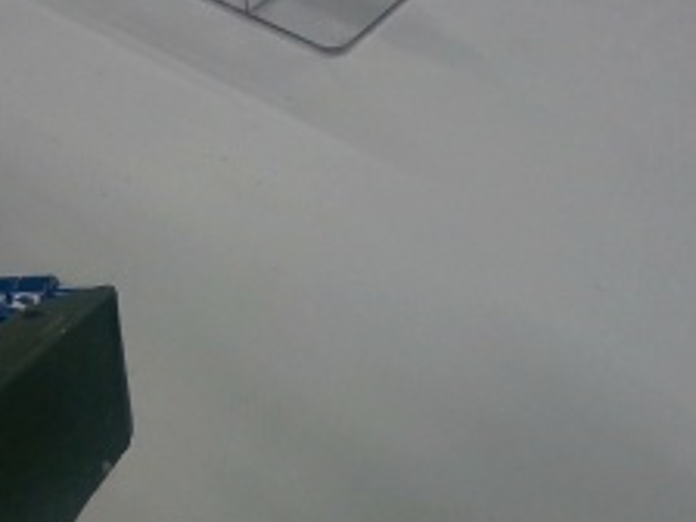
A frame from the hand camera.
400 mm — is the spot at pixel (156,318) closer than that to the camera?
Yes
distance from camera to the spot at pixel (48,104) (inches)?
Maybe 9.3 in.
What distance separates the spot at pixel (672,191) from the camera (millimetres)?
Maybe 219 mm.
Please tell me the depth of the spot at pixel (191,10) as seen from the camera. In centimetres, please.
Around 27.1 cm.
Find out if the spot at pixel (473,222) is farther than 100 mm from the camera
Yes
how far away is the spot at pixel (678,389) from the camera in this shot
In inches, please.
About 6.9 in from the camera.
